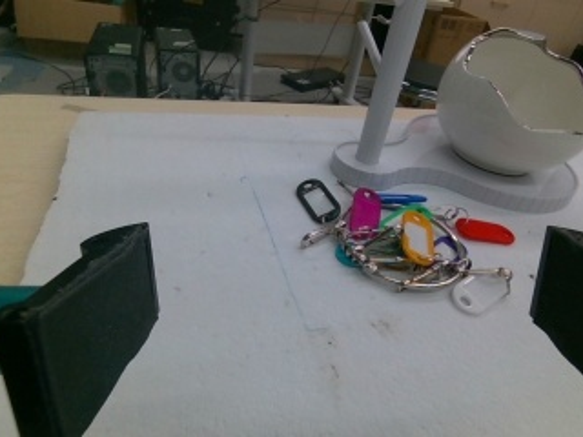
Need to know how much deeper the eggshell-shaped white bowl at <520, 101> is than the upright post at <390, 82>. 9.3 cm
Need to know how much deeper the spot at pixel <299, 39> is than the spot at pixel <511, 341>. 161.5 cm
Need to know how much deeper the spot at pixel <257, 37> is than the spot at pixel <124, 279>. 168.2 cm
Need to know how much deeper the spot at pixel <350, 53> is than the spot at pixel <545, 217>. 164.8 cm
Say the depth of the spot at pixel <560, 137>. 29.7 cm
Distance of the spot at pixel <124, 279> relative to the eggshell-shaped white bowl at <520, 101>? 42.3 cm
